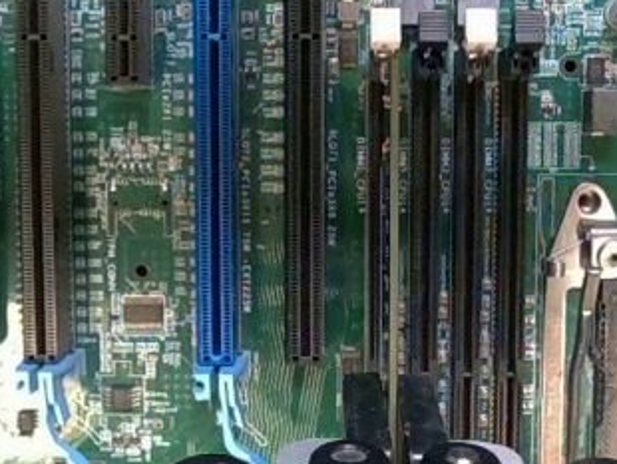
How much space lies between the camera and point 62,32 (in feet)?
0.589

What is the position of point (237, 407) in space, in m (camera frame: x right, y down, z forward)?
(-0.016, 0.040, 0.183)

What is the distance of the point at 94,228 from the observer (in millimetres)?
189

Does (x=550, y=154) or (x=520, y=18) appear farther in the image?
(x=550, y=154)

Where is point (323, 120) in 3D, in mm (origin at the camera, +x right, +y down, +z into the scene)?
(4, -26, 181)

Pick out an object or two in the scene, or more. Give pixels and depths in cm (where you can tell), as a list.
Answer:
- white clip [385, 30]: 16.4 cm
- ram [381, 247]

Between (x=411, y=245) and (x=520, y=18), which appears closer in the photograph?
(x=520, y=18)

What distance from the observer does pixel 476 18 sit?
0.162m

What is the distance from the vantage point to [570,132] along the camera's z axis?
18.2 cm

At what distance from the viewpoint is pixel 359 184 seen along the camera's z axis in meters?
0.185

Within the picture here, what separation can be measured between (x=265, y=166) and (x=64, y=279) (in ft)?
0.178

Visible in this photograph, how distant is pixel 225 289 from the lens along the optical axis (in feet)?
0.594

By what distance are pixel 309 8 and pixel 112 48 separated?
0.149ft

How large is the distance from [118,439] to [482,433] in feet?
0.289

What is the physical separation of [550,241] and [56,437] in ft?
0.398

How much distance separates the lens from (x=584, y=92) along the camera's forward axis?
0.181 m

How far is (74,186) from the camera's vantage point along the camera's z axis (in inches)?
7.40
